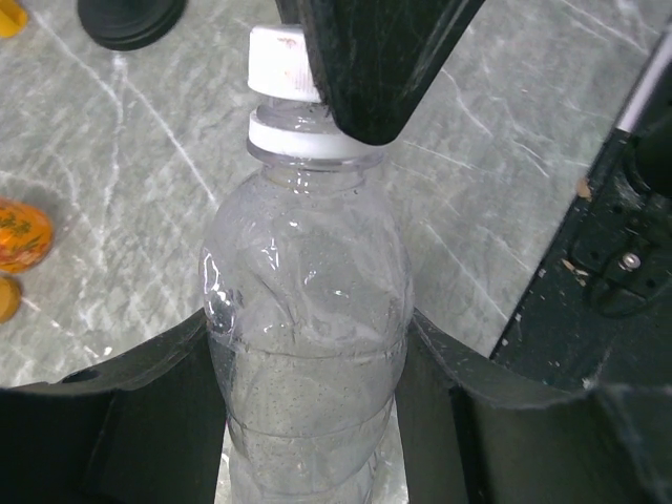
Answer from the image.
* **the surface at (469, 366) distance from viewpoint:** 85 mm
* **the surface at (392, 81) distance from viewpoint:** 71 mm
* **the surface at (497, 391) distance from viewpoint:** 69 mm
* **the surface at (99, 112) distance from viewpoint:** 395 mm
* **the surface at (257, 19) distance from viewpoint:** 400 mm
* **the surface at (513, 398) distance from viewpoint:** 64 mm
